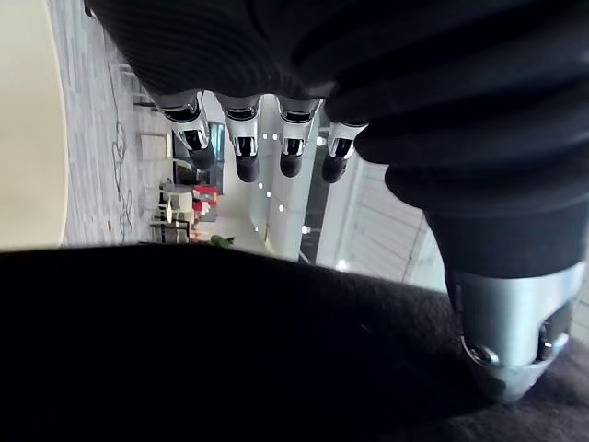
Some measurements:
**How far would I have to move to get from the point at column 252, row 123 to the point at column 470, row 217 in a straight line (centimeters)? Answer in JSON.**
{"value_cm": 14.6}

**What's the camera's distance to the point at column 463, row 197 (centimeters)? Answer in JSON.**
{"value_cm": 6.4}

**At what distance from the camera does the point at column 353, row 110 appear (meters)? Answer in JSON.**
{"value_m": 0.063}

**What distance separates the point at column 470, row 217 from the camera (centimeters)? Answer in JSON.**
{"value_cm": 6.8}

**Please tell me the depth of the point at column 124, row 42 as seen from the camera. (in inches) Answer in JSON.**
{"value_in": 2.8}

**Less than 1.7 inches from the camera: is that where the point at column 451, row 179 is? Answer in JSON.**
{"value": false}

